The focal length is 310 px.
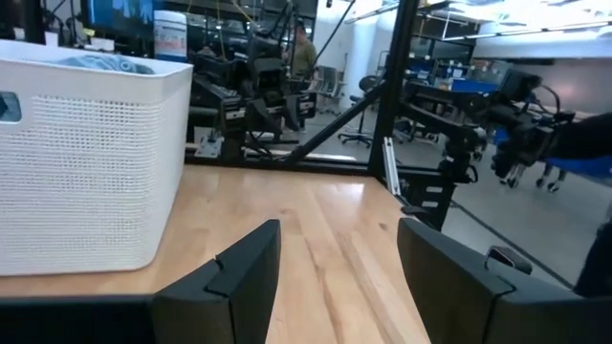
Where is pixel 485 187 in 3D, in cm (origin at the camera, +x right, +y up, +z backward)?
(222.4, -15.7, -387.3)

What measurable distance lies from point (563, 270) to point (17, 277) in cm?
296.4

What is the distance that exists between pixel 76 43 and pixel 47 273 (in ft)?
3.15

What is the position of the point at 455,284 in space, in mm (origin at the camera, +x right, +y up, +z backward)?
(34, -25, -71)

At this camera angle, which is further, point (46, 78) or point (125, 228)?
point (125, 228)

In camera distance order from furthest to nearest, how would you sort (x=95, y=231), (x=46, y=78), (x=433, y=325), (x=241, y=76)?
1. (x=241, y=76)
2. (x=95, y=231)
3. (x=46, y=78)
4. (x=433, y=325)

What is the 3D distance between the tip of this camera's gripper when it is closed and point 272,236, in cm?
2.9

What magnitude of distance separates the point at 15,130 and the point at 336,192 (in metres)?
0.51

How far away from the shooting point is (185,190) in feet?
1.88

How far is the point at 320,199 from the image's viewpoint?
621 mm

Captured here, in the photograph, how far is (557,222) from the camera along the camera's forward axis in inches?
123.20

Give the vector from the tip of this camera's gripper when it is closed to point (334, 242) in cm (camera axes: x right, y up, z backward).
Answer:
(2.9, -8.3, -36.3)

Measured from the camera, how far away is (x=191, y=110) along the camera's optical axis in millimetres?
1008

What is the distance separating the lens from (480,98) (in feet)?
2.63

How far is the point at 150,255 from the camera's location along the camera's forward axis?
35.7cm

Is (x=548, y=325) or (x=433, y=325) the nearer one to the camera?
(x=548, y=325)

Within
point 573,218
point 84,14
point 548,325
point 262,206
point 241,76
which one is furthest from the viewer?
point 573,218

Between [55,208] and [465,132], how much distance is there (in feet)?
2.86

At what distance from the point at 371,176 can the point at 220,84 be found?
1.417ft

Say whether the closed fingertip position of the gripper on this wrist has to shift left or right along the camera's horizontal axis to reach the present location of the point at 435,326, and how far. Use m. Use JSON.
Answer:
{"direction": "right", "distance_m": 0.023}

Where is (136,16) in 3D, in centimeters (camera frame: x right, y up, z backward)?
(-63.0, 58.0, -112.0)

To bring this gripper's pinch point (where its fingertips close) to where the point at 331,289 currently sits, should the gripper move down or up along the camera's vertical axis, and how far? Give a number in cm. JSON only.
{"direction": "down", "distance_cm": 11.8}

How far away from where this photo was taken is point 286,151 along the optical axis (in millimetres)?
794

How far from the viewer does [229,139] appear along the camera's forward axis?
2.368 feet

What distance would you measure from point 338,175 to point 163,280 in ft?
1.65

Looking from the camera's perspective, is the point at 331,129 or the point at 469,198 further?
the point at 469,198

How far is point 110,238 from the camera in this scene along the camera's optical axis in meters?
0.32
